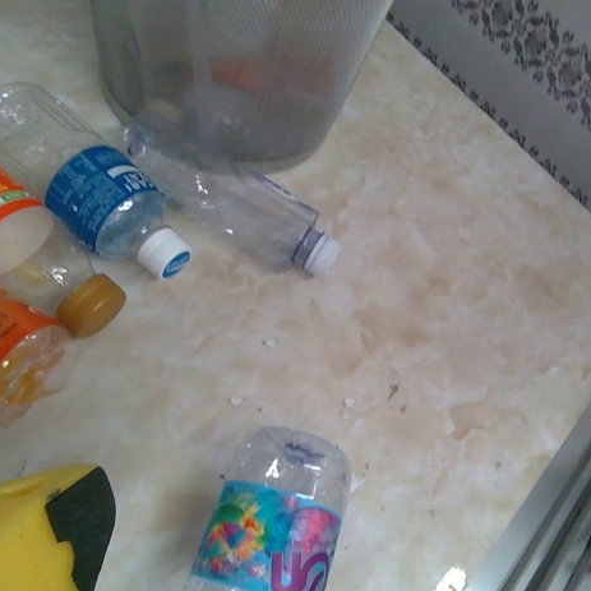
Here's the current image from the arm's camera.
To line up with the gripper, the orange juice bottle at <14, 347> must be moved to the right in this image.
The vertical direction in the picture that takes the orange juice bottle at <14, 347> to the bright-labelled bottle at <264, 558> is down.
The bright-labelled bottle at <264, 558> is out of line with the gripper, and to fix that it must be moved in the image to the right.
